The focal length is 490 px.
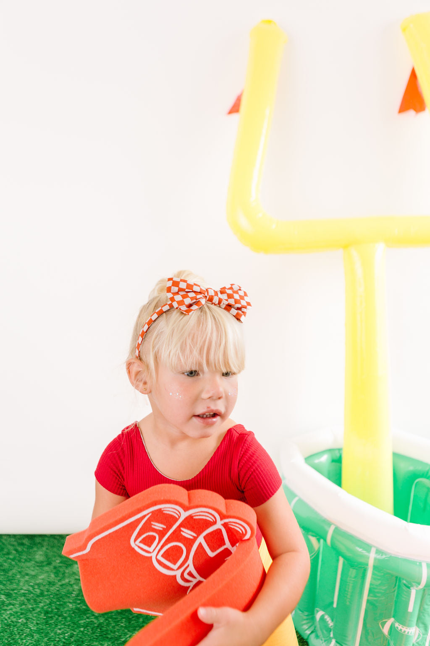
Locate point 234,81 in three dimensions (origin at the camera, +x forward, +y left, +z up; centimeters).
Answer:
(142, -6, 70)

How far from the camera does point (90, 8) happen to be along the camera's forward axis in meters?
1.41

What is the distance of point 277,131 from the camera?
144cm

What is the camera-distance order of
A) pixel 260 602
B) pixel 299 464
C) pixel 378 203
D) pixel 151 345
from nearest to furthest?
pixel 260 602 → pixel 151 345 → pixel 299 464 → pixel 378 203

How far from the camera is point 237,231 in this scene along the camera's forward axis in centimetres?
125

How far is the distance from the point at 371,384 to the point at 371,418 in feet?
0.28

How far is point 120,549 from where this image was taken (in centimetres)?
72

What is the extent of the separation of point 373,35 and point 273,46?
1.05 feet

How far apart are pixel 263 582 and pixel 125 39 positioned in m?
1.43

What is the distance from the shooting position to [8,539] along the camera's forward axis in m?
1.62

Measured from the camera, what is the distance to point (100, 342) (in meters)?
1.54

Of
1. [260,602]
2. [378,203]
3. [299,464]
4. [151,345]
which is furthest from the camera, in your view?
[378,203]

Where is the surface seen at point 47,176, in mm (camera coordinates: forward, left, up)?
(1470, 500, 436)

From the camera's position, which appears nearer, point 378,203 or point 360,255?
point 360,255

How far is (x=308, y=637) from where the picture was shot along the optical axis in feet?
3.99

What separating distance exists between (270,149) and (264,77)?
8.4 inches

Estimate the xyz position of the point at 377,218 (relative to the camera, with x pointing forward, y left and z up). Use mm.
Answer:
(1242, -411, 262)

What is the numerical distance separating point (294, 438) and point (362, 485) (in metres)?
0.23

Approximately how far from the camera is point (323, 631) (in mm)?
1168

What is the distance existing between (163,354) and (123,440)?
24cm

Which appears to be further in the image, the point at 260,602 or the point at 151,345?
the point at 151,345

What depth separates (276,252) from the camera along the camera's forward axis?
1266mm

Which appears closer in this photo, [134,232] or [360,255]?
[360,255]
